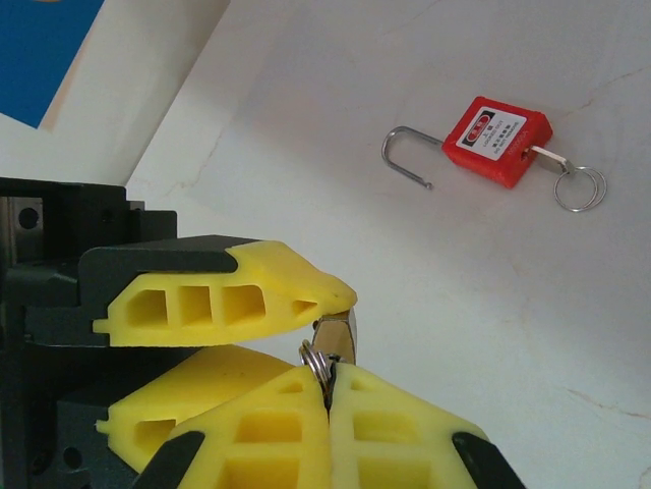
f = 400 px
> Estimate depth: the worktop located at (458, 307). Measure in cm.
Its depth is about 22.4 cm.
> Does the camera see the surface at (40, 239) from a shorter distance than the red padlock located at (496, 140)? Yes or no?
yes
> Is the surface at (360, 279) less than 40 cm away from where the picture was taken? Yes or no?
yes
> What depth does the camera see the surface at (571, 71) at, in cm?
Somewhere near 22.5 cm.
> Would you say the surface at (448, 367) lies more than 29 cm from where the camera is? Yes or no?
no
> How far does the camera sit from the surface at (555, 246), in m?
Estimated at 0.202 m.
